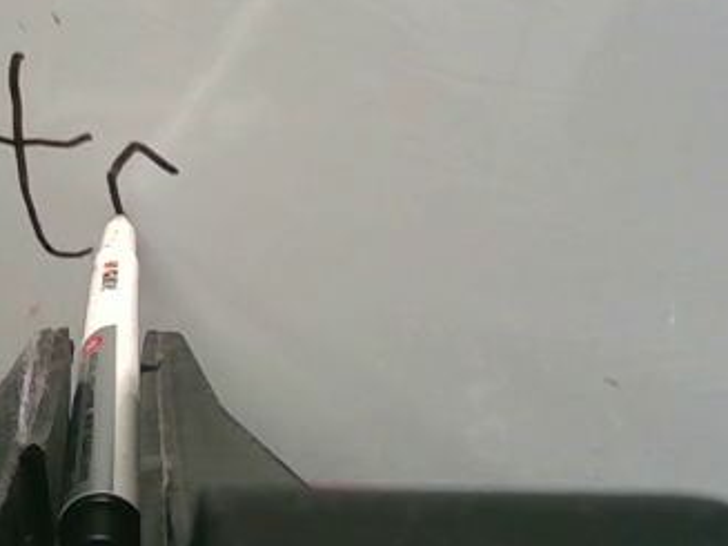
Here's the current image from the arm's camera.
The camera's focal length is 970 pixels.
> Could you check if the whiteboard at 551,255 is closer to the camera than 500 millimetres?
yes
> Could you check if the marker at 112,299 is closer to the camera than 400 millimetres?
yes
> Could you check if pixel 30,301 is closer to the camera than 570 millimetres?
yes
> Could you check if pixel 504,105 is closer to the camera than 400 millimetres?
yes
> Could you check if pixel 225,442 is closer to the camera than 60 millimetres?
no
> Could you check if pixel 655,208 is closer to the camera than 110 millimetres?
no
